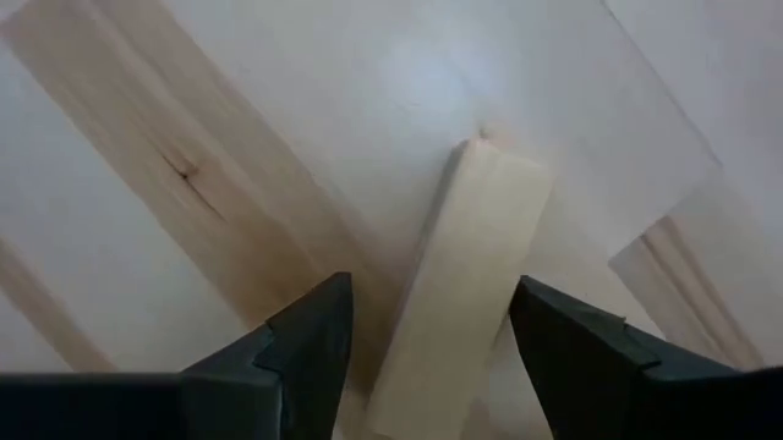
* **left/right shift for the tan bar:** 0.5 cm right
